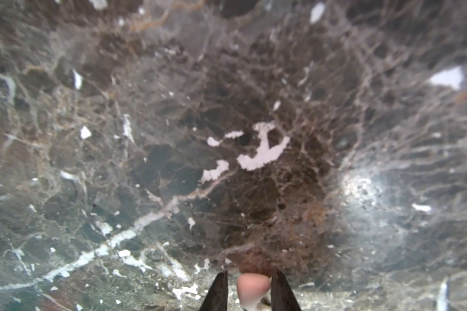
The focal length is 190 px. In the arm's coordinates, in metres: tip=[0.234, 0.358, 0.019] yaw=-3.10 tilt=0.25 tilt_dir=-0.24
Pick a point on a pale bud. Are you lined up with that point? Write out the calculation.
Pale bud: at (253, 294)
Going straight down, the gripper lands at: (247, 278)
Error right in the image ≈ 0.004 m
Error up in the image ≈ -0.007 m
Image right, in the arm's axes = (cos(yaw), sin(yaw)) = (cos(-3.10), sin(-3.10)) = (-0.999, -0.042)
Image up, in the arm's axes = (-sin(yaw), cos(yaw)) = (0.042, -0.999)
Move = error right × image right + error up × image up = 0.004 × (-0.999, -0.042) + (-0.007) × (0.042, -0.999) = (-0.004, 0.007) m
New position = tip + move = (0.234, 0.358) + (-0.004, 0.007) = (0.230, 0.365) m
Distance to move = √((-0.004)² + 0.007²) = 0.008 m
Lined up (within 0.02 m)? 0.008 < 0.02, so yes
